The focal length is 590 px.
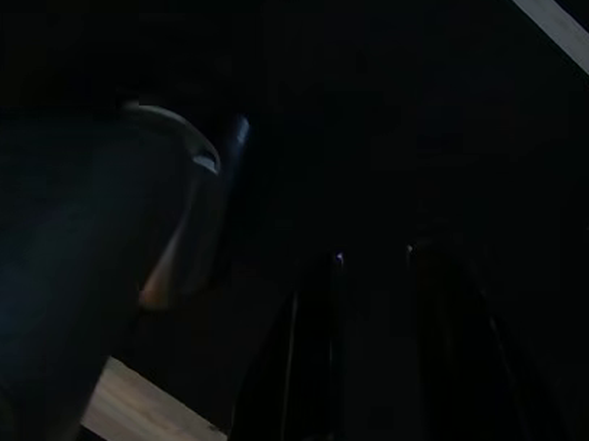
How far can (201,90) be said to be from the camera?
23.30 inches

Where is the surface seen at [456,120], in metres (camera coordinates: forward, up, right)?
(0.593, 0.104, 0.168)

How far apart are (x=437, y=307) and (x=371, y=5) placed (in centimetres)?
53.8

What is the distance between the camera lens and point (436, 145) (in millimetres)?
593

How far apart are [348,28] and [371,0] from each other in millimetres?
37

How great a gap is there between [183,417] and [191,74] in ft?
1.193

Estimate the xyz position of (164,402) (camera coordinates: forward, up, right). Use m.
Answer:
(0.652, -0.193, -0.139)

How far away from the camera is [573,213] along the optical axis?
1.986 feet

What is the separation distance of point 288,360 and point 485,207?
1.837ft

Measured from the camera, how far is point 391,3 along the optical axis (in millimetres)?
572

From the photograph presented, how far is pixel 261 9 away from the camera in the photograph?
1.906 feet

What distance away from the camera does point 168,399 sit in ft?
2.133

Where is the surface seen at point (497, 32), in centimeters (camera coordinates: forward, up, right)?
(57.5, 19.2, 20.7)

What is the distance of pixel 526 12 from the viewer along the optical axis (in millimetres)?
570

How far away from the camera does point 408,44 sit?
0.574 metres

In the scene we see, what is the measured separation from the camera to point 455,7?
0.574 meters
